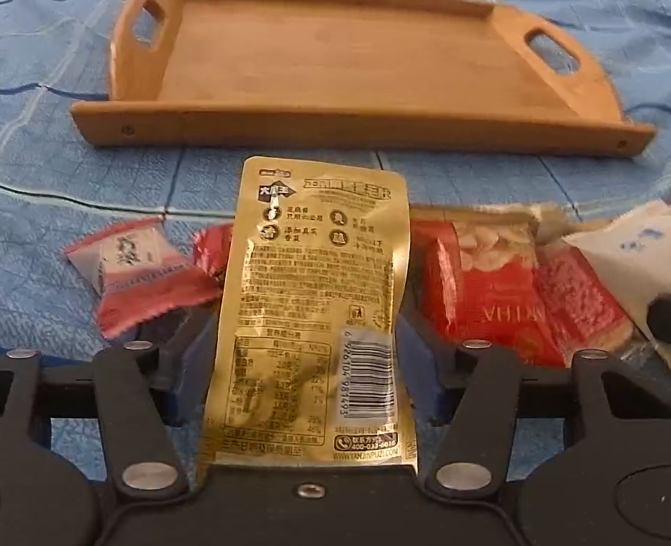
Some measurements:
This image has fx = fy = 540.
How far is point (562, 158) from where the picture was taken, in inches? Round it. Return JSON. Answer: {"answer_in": 13}
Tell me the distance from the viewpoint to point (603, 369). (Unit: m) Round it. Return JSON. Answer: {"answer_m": 0.09}
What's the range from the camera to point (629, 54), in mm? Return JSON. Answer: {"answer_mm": 496}
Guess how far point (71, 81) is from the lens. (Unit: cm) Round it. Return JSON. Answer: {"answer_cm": 31}
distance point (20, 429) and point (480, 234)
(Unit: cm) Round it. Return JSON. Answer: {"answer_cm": 18}
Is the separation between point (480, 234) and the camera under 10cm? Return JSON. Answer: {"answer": false}
